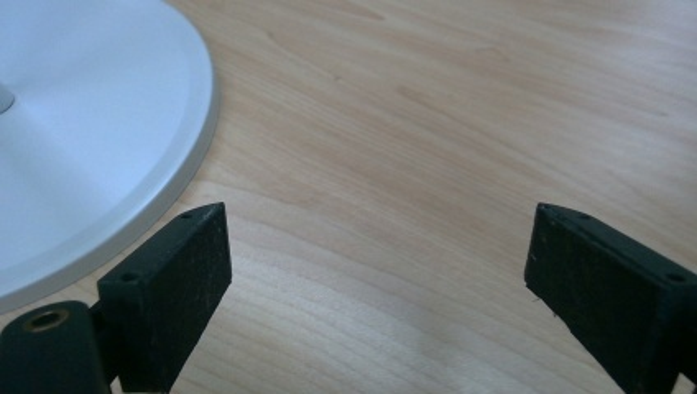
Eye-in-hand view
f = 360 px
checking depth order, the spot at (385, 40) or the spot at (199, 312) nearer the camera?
The spot at (199, 312).
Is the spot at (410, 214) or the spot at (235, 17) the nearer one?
The spot at (410, 214).
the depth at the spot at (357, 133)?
~188 millimetres.
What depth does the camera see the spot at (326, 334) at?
~140 millimetres.
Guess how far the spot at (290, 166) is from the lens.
~176 millimetres.
